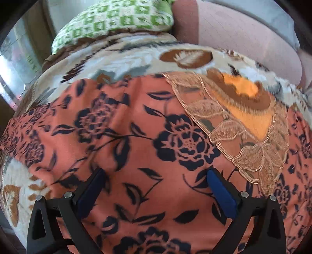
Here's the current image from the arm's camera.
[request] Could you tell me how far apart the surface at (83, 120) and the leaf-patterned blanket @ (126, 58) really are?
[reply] Estimated: 18.0 centimeters.
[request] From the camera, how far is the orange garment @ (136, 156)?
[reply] It's 11.5 centimeters away.
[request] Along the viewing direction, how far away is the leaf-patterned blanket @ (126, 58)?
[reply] Maybe 22.6 centimeters.
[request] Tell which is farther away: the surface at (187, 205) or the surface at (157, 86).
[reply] The surface at (157, 86) is more distant.
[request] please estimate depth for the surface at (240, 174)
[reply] About 10.2 centimeters from the camera.
